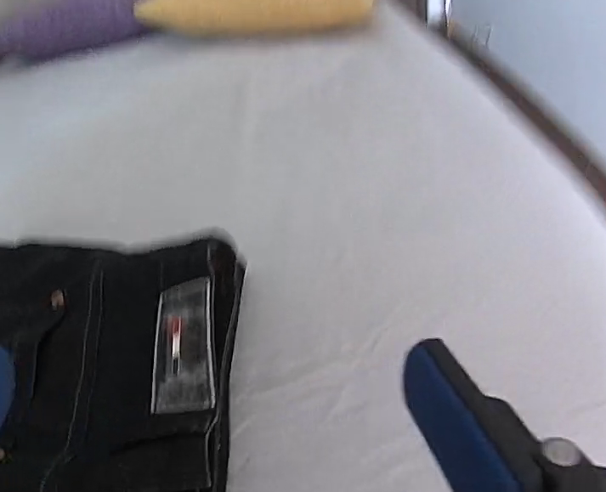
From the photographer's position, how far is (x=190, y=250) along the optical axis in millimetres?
318

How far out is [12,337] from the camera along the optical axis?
0.960 feet

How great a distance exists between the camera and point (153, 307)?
0.981ft

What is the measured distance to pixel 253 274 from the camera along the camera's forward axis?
0.390m

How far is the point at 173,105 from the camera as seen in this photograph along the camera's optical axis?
66.4 cm

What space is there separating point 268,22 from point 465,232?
0.624m

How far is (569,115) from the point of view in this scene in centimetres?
144.7

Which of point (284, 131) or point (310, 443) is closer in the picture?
point (310, 443)

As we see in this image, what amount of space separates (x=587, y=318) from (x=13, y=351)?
37.2 centimetres

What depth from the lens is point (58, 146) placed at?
2.024 ft

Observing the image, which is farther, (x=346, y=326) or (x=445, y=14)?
(x=445, y=14)

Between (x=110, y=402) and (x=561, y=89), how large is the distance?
5.339ft

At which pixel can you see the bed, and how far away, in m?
(375, 203), 0.447 m

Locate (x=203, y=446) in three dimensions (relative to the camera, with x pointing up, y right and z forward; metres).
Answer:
(-0.096, -0.043, 0.230)

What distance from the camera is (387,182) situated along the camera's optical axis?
0.470 metres

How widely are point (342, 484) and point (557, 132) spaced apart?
62.54 inches

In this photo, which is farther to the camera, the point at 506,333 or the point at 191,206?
the point at 191,206

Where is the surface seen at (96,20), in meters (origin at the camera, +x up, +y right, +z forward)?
(0.458, -0.410, 0.922)
